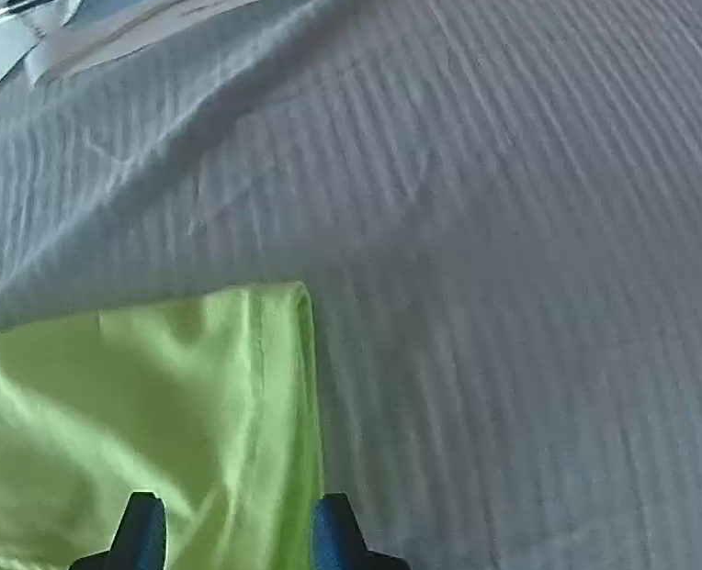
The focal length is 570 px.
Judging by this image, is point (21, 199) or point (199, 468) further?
point (21, 199)

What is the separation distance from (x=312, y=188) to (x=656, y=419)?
155 millimetres

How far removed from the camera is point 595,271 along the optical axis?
19.7 cm

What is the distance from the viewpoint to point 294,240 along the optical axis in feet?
0.703

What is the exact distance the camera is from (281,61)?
0.829 feet

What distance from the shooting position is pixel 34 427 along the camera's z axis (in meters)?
0.193

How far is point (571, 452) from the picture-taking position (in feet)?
0.569

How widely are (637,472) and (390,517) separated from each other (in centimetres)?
8.7

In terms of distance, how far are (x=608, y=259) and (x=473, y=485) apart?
3.83 inches

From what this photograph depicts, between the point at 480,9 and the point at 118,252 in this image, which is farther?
the point at 480,9

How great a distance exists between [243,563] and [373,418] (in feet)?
0.211

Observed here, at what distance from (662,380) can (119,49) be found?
0.302 meters

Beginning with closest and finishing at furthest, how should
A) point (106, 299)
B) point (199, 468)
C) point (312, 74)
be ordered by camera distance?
point (199, 468), point (106, 299), point (312, 74)

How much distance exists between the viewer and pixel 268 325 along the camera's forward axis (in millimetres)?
197

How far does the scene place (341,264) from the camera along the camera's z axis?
0.208m

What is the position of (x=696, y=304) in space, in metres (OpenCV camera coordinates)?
(0.134, 0.003, 0.188)

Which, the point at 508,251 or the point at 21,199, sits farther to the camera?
the point at 21,199

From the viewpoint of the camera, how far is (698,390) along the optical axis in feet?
0.578

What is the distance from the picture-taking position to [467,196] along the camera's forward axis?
0.214 metres

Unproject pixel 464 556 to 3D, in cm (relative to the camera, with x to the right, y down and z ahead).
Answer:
(3.9, 8.5, 16.4)

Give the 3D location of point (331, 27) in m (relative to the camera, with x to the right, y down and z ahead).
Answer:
(-0.005, -0.128, 0.260)

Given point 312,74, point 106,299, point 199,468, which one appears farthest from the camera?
point 312,74
